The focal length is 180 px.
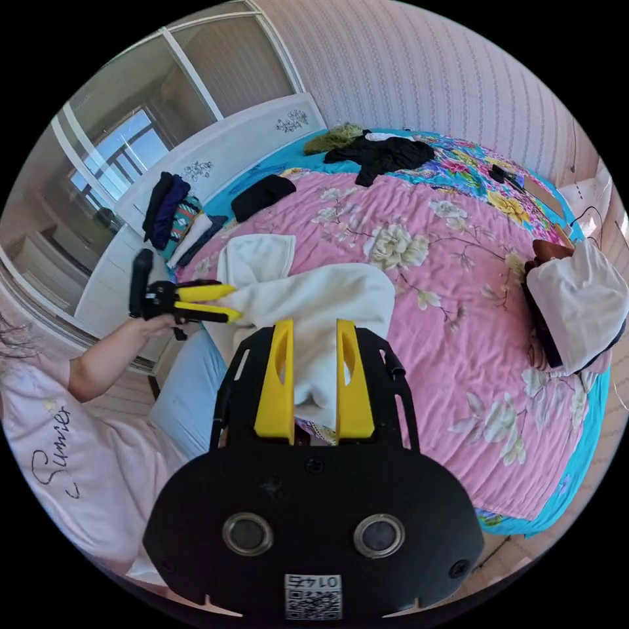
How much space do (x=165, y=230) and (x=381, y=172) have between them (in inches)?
40.26

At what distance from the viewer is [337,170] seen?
756mm

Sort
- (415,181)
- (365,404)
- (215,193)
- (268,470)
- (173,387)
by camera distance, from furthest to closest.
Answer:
(215,193) → (415,181) → (173,387) → (365,404) → (268,470)

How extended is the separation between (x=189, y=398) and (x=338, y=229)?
2.223ft

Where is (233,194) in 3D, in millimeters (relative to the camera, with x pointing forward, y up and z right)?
(1015, 865, -544)

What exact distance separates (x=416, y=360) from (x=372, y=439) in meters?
0.319

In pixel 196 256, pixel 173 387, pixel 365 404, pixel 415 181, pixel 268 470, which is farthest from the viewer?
pixel 196 256

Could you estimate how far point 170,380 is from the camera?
43.3cm

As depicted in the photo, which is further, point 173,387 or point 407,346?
point 173,387

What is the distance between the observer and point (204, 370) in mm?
485

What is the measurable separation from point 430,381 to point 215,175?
1.639 meters

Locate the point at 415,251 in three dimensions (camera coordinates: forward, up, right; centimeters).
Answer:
(43.0, 18.7, 27.3)

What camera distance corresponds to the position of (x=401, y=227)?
47.5cm

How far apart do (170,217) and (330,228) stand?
2.417 feet

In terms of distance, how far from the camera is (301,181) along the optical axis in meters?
0.769

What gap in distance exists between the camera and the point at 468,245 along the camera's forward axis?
0.380 meters

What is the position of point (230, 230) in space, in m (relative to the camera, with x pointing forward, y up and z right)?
(0.755, 0.423, -0.389)

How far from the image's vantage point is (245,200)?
0.767 meters

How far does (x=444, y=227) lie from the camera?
425 millimetres

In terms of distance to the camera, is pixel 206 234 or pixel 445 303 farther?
pixel 206 234

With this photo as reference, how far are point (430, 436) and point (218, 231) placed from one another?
1.105 meters

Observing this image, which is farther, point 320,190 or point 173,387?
point 320,190

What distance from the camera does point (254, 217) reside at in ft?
2.429
